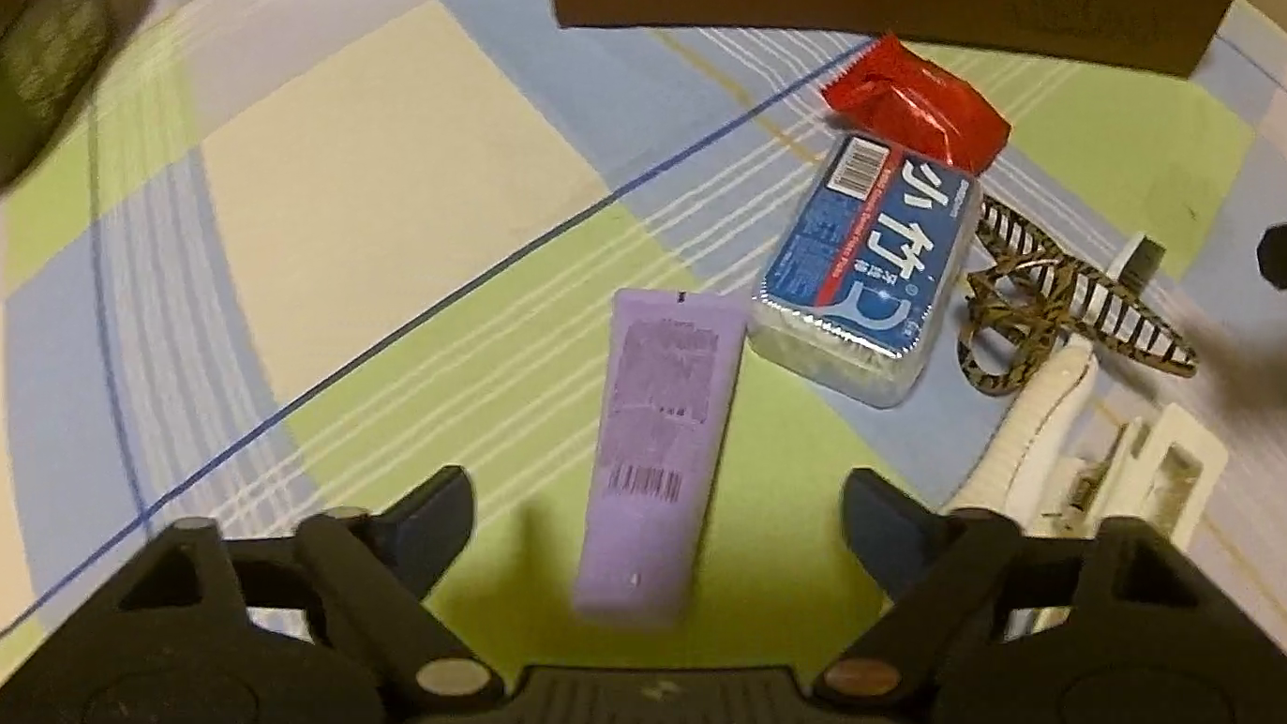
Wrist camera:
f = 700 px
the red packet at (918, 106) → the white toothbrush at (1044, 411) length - 12.3 cm
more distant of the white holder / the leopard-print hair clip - the leopard-print hair clip
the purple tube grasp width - 3.3 cm
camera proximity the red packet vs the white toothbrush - the white toothbrush
